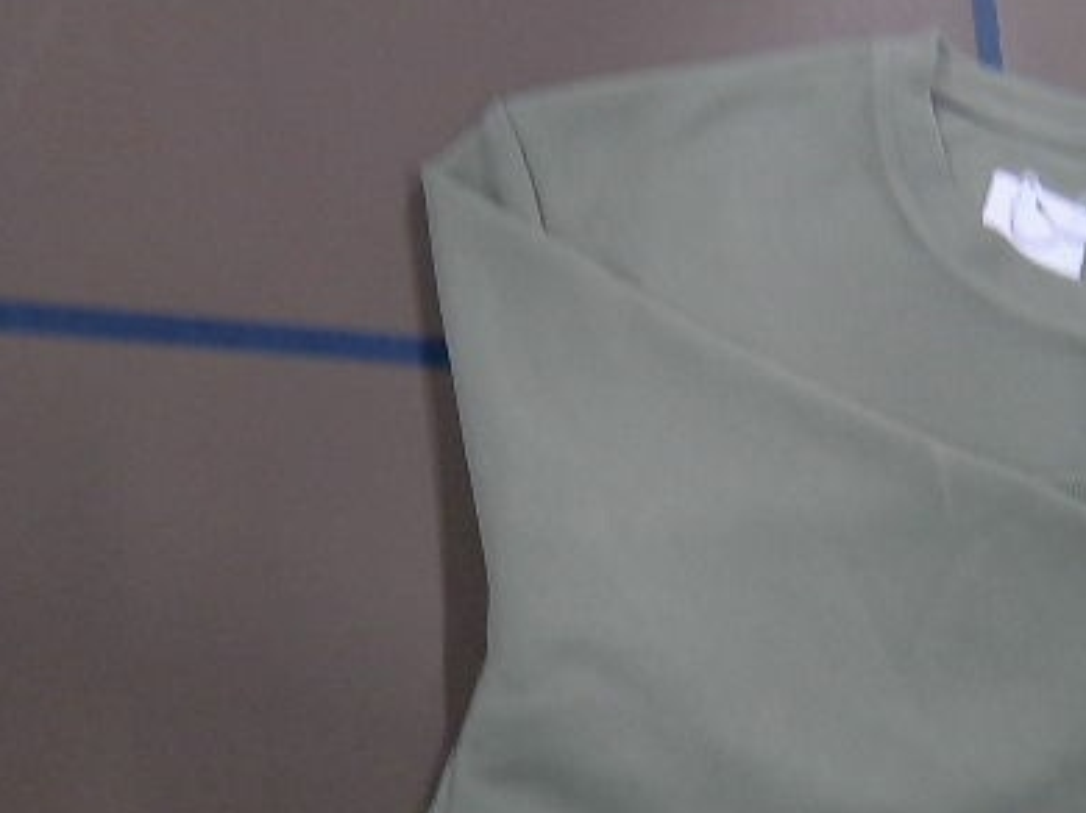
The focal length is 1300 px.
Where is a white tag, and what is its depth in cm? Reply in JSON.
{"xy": [1045, 224], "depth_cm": 44.0}
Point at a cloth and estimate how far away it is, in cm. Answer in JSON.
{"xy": [950, 586], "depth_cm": 38.9}
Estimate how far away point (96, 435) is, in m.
0.371
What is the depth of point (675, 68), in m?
0.440
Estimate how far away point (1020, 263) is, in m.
0.432
